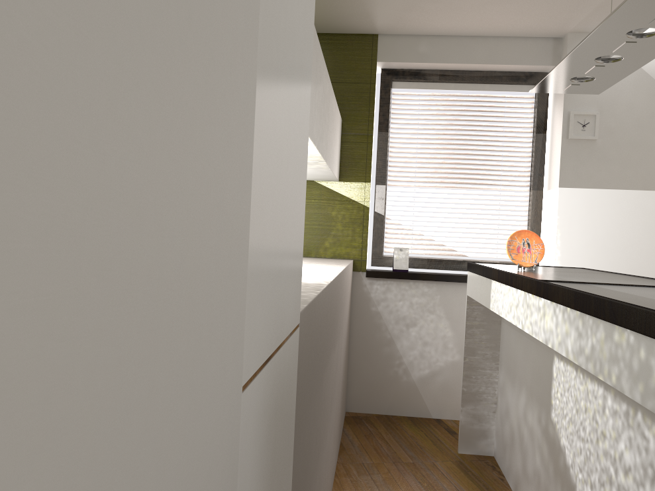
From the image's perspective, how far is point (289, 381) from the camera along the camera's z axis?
1087mm

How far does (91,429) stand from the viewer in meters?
0.31

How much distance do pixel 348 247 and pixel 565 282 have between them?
227cm

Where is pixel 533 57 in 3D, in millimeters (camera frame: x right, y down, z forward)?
(1408, -1284, 4034)

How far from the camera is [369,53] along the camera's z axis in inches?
162

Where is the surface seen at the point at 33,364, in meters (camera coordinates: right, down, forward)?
(-0.13, 0.05, 0.25)

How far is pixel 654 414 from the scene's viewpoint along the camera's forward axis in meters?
1.56

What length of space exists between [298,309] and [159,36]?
2.76ft

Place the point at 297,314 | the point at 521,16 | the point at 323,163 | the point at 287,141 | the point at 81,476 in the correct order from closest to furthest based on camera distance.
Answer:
1. the point at 81,476
2. the point at 287,141
3. the point at 297,314
4. the point at 323,163
5. the point at 521,16

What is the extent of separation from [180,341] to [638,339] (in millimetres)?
1085

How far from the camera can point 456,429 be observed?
12.8 ft

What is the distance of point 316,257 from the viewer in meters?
4.17

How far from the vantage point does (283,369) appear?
3.32ft

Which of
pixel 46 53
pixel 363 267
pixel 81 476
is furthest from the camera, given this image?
pixel 363 267

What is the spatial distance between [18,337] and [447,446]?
364 cm

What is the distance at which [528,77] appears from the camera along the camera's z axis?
4189 mm

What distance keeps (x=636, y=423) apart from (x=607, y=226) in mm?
2529

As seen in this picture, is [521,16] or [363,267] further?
[363,267]

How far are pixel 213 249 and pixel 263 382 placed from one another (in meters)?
0.35

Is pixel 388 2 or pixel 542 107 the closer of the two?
pixel 388 2

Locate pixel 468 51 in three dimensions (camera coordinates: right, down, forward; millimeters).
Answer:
(974, -1338, 4072)

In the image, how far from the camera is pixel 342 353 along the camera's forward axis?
3.26 m

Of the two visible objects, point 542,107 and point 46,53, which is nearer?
point 46,53
